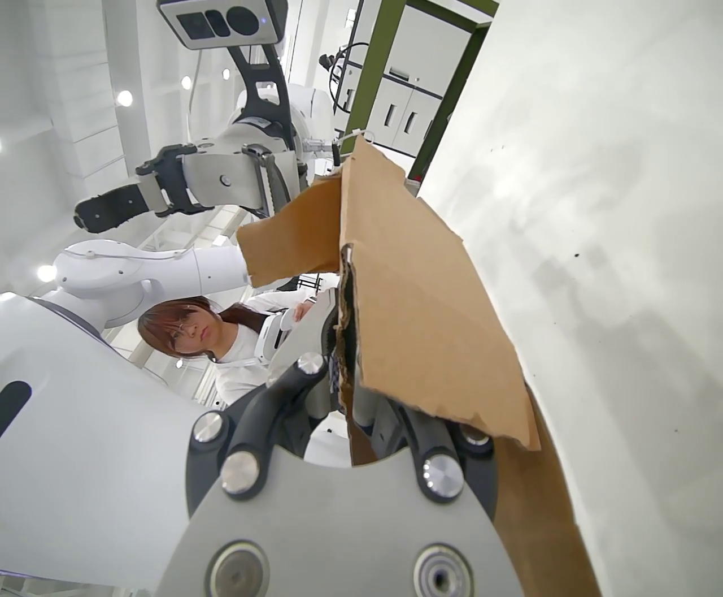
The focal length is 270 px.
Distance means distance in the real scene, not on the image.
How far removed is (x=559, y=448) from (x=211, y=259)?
528 millimetres

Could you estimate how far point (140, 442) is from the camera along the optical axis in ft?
0.928

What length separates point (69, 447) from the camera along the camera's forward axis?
0.783ft

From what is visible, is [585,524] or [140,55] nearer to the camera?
[585,524]

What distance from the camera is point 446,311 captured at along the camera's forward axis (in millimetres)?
90

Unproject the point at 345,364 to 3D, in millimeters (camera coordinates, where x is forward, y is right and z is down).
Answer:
(102, -3, 29)

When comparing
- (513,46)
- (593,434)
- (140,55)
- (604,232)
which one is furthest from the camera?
(140,55)

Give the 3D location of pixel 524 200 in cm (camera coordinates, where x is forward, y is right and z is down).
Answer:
(25.8, 17.1, -8.7)

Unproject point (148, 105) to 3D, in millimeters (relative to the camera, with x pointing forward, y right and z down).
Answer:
(3778, -3050, -2745)

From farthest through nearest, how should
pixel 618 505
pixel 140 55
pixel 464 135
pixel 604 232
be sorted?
pixel 140 55, pixel 464 135, pixel 604 232, pixel 618 505

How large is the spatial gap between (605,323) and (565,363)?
0.040 metres

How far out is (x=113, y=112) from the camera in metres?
3.596

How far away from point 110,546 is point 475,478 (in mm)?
384

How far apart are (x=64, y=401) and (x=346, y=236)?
0.363 metres

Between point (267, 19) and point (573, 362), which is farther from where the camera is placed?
point (573, 362)

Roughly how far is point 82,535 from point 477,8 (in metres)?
1.019

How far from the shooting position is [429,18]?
0.776 metres

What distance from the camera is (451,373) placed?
0.254 ft

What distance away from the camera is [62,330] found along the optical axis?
293 millimetres

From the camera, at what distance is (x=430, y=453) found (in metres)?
0.061

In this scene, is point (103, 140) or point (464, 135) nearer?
point (464, 135)

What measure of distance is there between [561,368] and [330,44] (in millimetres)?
6846

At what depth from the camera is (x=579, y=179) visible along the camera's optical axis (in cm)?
20.0
